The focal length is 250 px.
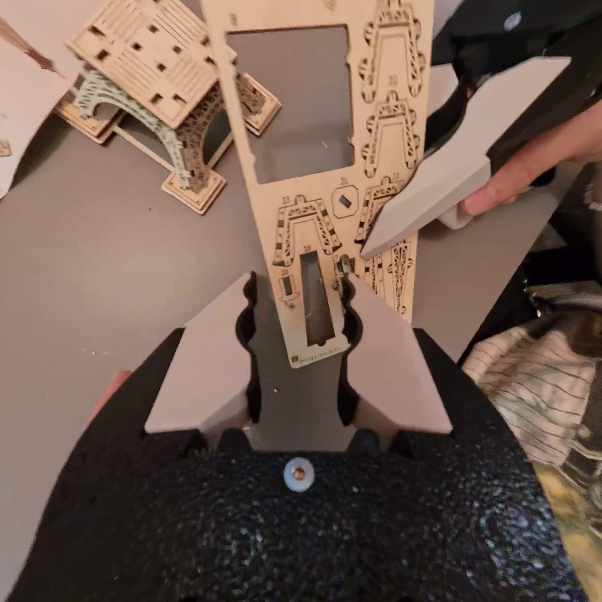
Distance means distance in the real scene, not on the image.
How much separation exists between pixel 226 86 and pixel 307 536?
0.129 meters

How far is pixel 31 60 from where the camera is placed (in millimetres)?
116

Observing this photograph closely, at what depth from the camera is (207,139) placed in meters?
0.148

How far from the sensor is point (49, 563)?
4.2 centimetres

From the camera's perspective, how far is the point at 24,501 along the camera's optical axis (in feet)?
0.432

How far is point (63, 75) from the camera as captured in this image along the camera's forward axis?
122 mm

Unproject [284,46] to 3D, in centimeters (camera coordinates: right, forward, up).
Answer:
(-1.0, 15.6, 15.7)

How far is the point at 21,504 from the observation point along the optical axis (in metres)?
0.132

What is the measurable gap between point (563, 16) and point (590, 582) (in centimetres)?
28.1

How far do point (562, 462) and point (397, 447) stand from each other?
207 millimetres

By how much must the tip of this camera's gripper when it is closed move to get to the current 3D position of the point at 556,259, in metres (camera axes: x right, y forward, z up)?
(0.321, 0.165, 0.037)

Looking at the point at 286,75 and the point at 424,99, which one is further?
the point at 286,75

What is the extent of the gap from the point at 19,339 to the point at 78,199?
0.078 meters

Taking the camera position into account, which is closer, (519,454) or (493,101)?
(519,454)

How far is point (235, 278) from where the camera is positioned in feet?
0.508

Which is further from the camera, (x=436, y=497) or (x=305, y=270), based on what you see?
(x=305, y=270)

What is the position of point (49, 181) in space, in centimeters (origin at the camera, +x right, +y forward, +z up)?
(-13.0, 13.0, 6.2)

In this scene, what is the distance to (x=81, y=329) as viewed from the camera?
136mm

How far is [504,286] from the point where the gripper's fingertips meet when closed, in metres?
0.170

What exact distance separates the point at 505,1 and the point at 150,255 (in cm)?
21.0

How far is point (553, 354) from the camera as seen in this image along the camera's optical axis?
0.219 m

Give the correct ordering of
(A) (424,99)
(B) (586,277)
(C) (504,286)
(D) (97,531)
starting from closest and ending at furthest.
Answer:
1. (D) (97,531)
2. (A) (424,99)
3. (C) (504,286)
4. (B) (586,277)

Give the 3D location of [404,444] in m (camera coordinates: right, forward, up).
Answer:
(0.025, 0.061, -0.034)

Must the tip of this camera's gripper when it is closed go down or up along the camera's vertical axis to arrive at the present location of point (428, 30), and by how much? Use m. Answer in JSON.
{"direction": "up", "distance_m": 0.095}

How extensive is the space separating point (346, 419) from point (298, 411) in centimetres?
9.7

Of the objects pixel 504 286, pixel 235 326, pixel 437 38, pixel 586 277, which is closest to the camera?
pixel 235 326

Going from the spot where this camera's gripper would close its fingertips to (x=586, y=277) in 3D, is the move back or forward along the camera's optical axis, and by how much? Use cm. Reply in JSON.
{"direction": "forward", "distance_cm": 14.1}
